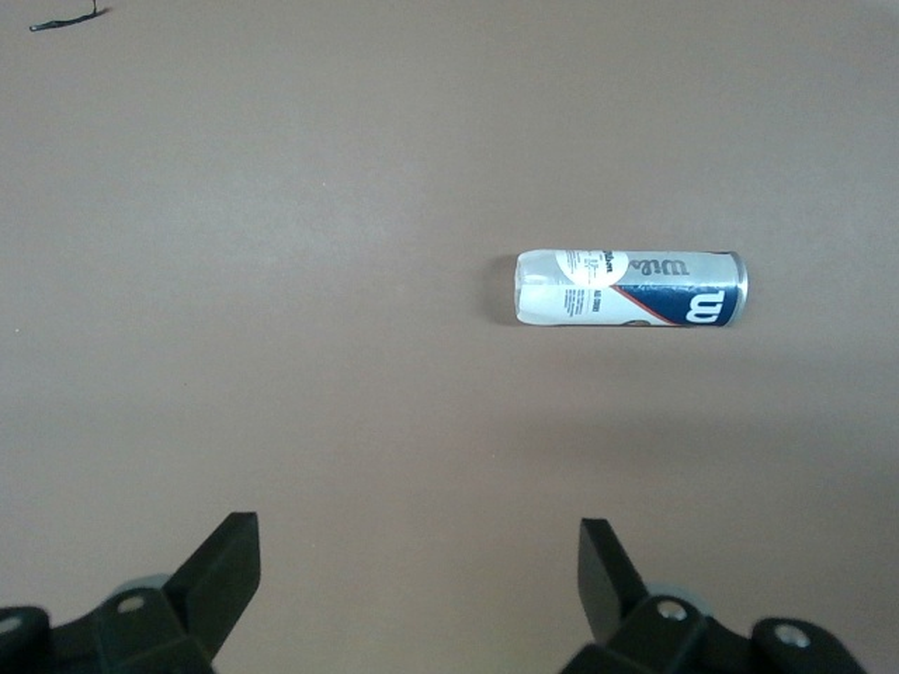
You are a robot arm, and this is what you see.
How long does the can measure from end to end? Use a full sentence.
Judging from the image, the can is about 0.216 metres long.

